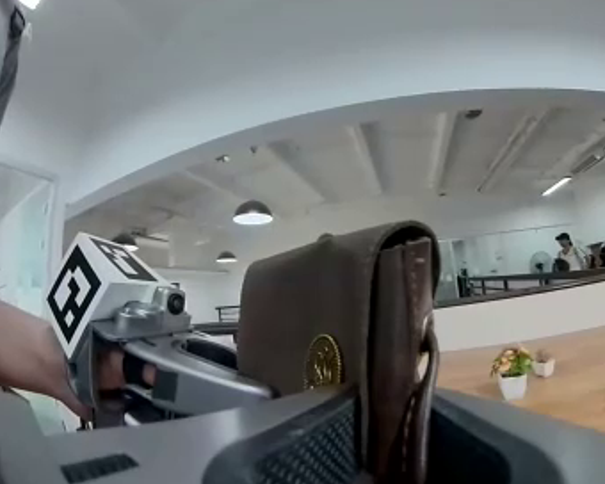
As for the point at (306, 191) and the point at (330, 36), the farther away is the point at (306, 191).
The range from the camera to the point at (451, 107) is 1.46 meters.
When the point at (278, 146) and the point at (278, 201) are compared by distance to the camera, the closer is the point at (278, 146).
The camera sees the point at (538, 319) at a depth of 0.92 meters.
